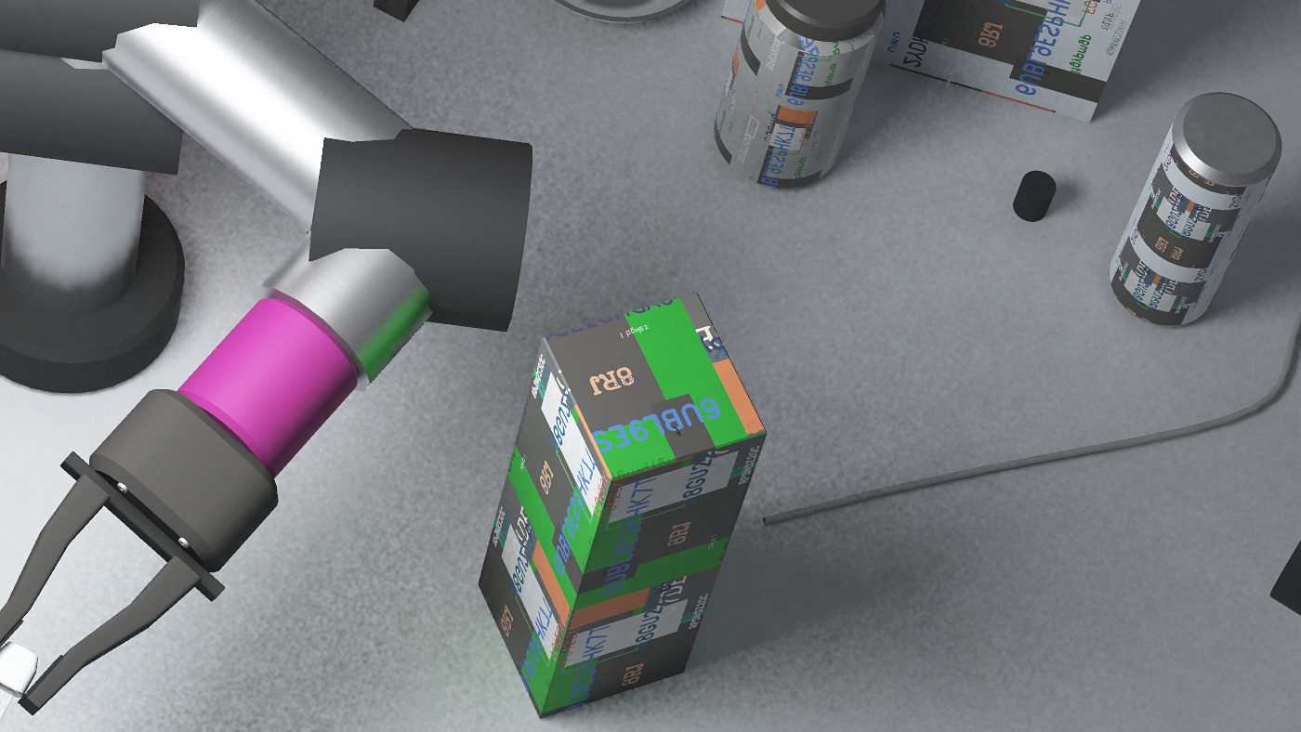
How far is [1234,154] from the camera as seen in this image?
2.23m

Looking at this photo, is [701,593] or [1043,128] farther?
[1043,128]

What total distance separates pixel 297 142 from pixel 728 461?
0.23 metres

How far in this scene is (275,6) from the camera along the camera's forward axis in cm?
235.6

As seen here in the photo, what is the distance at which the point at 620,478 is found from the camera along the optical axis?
199.0cm

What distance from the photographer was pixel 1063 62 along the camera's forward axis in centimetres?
236.0

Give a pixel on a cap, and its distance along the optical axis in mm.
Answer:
(1034, 196), 2343 mm

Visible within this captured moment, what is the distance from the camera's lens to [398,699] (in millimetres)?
2167

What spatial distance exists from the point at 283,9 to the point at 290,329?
15.43 inches

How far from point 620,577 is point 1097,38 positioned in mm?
433

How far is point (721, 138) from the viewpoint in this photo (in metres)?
2.34

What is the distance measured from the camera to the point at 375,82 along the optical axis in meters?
2.34

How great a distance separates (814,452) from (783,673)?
0.398 ft

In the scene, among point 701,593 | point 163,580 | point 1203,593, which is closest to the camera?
point 163,580

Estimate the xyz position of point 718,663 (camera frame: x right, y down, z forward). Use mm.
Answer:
(32, 138, 2202)

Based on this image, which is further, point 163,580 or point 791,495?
point 791,495

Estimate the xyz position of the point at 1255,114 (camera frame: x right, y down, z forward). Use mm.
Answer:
(285, -118, 2247)

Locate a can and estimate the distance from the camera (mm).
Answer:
(1195,208), 2249 mm

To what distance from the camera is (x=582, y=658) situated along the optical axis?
213.3 cm
